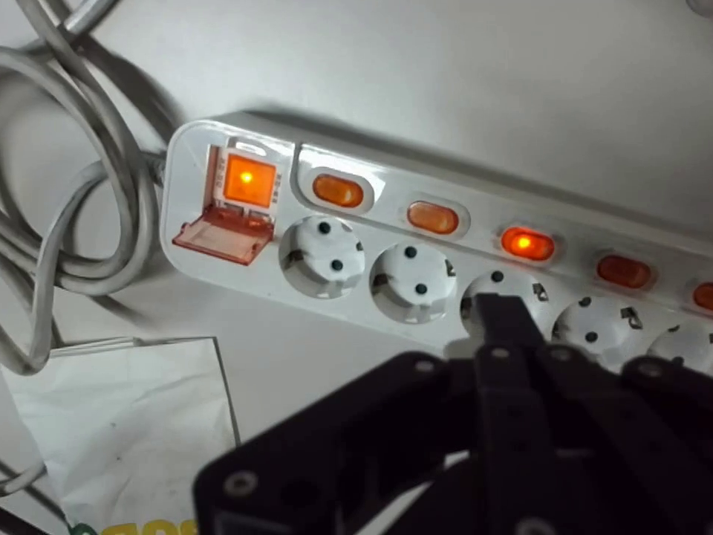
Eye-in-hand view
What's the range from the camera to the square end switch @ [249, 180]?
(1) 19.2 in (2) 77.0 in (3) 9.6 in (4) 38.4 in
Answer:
3
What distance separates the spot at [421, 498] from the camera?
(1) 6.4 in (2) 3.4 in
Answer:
2
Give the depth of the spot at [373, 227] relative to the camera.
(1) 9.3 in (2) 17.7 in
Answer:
1
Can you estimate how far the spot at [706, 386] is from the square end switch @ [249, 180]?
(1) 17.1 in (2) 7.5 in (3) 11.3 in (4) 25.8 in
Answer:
2
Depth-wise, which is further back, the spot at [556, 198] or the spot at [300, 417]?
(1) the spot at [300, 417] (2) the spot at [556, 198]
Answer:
2
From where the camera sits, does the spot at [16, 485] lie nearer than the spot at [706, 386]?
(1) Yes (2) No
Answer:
2
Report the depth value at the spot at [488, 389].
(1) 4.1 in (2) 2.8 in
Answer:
1
